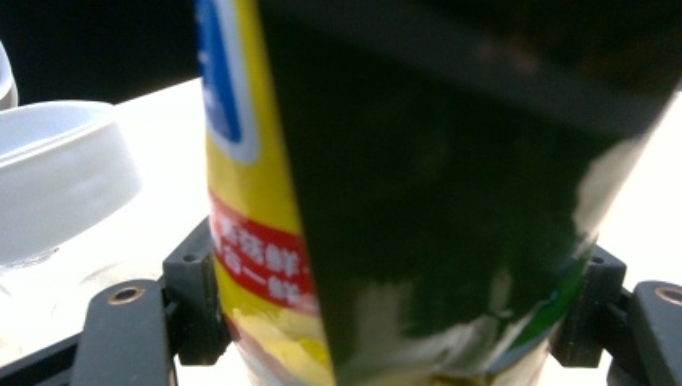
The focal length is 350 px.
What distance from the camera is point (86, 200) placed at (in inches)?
5.53

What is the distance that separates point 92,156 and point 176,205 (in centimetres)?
13.2

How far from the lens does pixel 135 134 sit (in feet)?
1.32

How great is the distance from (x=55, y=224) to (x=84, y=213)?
0.01m

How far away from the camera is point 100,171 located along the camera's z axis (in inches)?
5.74

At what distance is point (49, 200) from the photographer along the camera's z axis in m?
0.13

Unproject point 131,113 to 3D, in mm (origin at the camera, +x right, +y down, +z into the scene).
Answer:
(-281, -106, 466)

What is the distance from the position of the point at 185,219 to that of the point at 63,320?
3.66 inches

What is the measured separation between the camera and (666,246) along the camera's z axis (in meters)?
0.21

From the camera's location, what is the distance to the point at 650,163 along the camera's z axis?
310 mm

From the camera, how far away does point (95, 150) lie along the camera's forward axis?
14.3 centimetres

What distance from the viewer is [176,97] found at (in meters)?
0.53

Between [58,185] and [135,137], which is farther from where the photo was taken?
[135,137]

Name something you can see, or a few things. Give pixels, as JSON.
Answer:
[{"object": "pouch", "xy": [266, 200]}]

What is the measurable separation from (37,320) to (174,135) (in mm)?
254

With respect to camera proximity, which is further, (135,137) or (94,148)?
(135,137)

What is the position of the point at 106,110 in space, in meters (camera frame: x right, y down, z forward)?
(-0.112, -0.040, 0.166)
